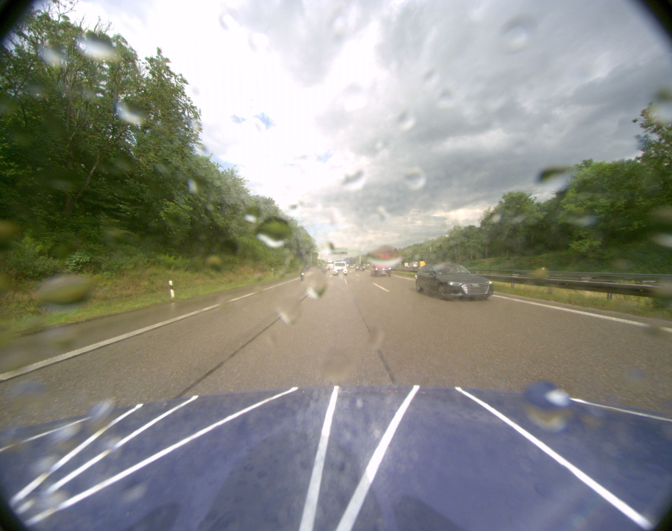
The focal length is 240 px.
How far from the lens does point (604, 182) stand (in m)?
29.9

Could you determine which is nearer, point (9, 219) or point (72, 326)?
point (72, 326)

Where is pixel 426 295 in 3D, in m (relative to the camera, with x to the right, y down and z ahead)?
(4.33, 1.35, 11.48)

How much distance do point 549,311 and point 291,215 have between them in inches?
2998

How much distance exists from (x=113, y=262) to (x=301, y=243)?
63402mm

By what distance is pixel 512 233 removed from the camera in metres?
69.1

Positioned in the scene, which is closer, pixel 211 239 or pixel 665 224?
pixel 211 239

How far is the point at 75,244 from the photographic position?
12645mm

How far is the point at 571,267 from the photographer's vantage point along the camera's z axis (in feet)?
108

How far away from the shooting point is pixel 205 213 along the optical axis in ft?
70.0

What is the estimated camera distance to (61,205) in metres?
15.1

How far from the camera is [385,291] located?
1376 cm

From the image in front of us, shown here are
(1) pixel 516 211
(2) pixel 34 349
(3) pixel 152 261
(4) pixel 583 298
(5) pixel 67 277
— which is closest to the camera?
(2) pixel 34 349

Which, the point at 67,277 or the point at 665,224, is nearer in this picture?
the point at 67,277

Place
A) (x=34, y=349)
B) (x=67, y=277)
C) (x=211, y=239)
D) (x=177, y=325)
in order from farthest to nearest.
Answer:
(x=211, y=239)
(x=67, y=277)
(x=177, y=325)
(x=34, y=349)

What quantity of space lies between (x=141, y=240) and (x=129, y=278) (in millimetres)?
7736

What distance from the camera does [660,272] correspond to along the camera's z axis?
23266 mm

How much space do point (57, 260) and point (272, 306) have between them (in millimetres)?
11331

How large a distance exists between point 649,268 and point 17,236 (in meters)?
49.5

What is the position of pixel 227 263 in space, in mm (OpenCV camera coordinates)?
(-12808, -524, 27457)

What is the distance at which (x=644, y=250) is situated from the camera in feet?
88.6

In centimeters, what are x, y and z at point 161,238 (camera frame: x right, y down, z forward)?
(-1573, -266, 2107)

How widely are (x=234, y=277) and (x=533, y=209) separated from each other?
63.8 metres
